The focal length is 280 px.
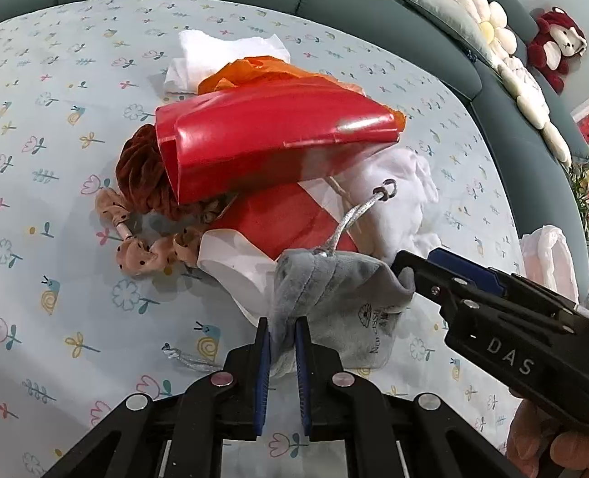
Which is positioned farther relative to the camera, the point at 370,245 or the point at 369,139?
the point at 370,245

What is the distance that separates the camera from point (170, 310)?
0.446 ft

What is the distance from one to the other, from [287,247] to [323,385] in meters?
0.071

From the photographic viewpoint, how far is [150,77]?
0.187 metres

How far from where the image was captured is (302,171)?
130 mm

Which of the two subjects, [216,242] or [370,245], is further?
[370,245]

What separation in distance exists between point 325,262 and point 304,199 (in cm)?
4.6

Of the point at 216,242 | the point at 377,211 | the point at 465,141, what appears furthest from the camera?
the point at 465,141

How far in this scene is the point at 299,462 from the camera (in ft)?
0.414

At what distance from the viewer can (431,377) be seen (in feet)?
0.586

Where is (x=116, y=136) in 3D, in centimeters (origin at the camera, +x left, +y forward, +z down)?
(12.4, 15.9, -7.5)

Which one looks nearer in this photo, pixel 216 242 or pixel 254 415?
pixel 254 415

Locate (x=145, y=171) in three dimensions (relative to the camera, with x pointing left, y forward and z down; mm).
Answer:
(74, 123, -35)

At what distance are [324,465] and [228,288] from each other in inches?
4.95

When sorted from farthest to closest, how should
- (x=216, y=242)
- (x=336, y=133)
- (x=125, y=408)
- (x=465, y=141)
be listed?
(x=465, y=141)
(x=216, y=242)
(x=336, y=133)
(x=125, y=408)

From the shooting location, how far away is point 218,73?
0.138m

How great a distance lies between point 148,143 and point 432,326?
0.749 ft

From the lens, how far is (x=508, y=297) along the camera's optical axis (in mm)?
138

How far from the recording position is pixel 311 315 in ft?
0.403

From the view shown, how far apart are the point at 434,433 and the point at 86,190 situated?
20.5cm

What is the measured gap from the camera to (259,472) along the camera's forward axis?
0.117m

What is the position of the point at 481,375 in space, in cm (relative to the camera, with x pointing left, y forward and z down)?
(-18.0, 19.9, 12.6)

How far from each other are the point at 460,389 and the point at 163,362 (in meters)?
0.229
